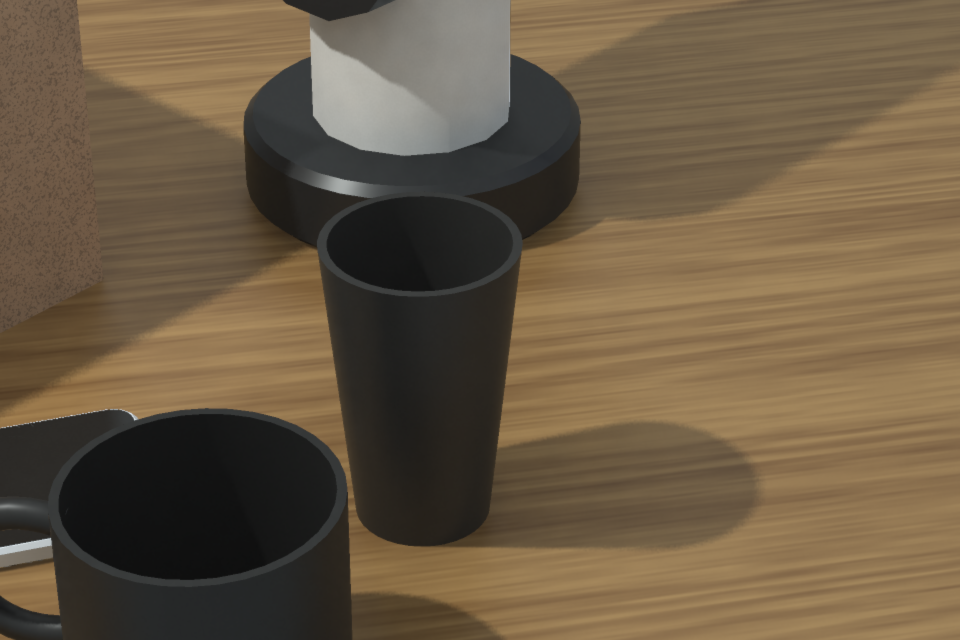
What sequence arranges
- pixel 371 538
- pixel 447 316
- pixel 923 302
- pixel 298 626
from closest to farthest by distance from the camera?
pixel 298 626, pixel 447 316, pixel 371 538, pixel 923 302

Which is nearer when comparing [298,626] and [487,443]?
[298,626]

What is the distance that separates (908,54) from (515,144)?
243 millimetres

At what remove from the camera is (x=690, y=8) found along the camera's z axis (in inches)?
45.27

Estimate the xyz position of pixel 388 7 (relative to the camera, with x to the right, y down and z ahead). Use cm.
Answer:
(-3.5, -12.0, 91.8)

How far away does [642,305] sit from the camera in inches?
36.35

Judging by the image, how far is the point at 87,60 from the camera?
1.100m

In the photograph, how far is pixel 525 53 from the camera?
110.8 cm

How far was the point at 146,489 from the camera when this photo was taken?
73.6 centimetres

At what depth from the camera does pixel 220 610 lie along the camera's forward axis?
66.4 centimetres

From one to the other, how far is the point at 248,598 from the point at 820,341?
1.029 ft

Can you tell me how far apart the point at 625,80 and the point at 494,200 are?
169 millimetres

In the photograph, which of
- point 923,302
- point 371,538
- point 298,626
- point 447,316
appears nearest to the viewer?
point 298,626

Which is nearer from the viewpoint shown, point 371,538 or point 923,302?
point 371,538

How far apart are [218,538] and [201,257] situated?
0.726 ft

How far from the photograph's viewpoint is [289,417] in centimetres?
85.9

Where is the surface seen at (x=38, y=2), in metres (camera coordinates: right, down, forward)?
(-0.159, -0.114, 0.859)

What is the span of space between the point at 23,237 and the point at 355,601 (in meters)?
0.218

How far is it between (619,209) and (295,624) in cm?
35.1

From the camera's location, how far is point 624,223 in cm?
97.6

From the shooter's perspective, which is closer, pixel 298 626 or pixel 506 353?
pixel 298 626

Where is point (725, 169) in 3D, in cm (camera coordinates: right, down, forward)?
(10.4, -6.4, 101.5)

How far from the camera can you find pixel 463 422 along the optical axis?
2.517 feet
